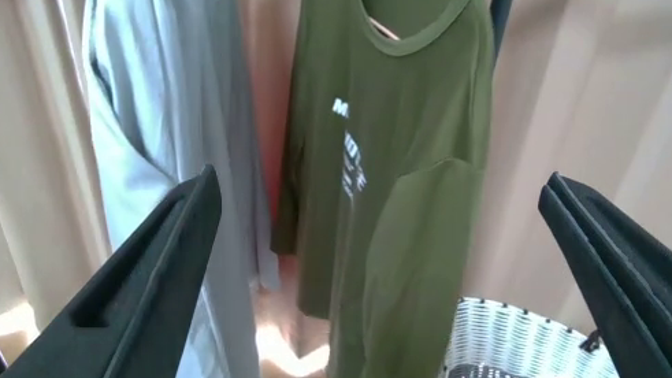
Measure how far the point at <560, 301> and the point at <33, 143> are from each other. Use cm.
~102.4 cm
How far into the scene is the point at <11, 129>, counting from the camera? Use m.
I'd estimate 0.774 m.
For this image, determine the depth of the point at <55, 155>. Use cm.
It's roughly 81.1 cm from the lens.
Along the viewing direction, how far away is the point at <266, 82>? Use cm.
Looks like 76.8 cm.
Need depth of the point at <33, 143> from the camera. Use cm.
Approximately 79.2 cm.
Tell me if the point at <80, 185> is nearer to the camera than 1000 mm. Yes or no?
yes
